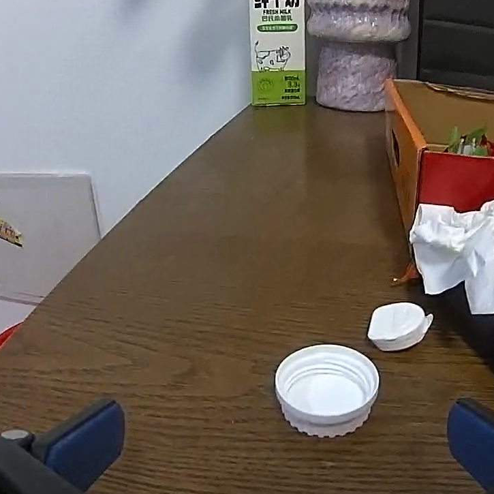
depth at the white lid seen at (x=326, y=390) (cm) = 20
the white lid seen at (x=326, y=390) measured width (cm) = 4
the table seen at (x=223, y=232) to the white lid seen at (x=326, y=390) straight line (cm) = 18
